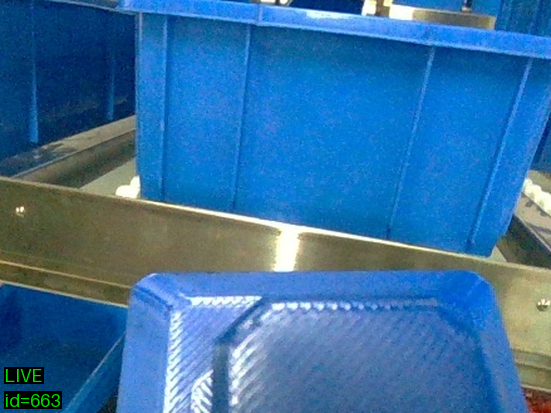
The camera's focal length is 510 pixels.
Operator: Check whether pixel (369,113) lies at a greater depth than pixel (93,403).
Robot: No
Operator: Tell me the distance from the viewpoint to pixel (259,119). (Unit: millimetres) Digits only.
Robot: 407
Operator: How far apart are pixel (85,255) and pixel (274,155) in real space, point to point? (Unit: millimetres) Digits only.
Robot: 177
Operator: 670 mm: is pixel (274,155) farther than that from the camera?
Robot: No
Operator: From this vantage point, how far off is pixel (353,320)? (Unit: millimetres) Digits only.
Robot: 76
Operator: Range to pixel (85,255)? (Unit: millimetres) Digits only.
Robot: 413
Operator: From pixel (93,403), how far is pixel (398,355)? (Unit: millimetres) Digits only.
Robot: 784
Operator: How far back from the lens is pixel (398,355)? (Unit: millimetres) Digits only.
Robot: 72
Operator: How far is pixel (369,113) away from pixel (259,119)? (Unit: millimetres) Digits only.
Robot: 84
